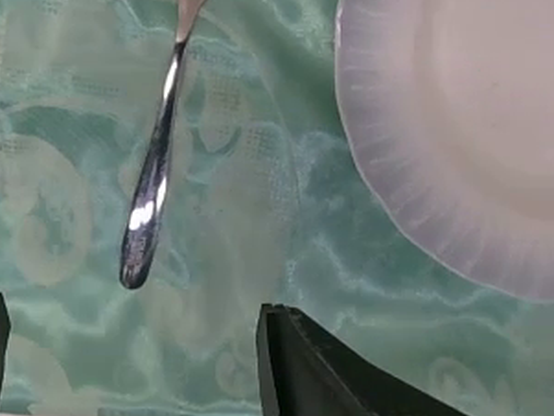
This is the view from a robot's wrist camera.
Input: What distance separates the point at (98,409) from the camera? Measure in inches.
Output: 13.1
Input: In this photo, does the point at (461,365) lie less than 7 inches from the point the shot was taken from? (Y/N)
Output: N
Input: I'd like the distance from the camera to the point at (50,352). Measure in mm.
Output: 326
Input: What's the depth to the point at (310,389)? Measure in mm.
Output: 109
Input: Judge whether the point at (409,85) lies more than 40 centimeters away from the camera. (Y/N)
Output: N
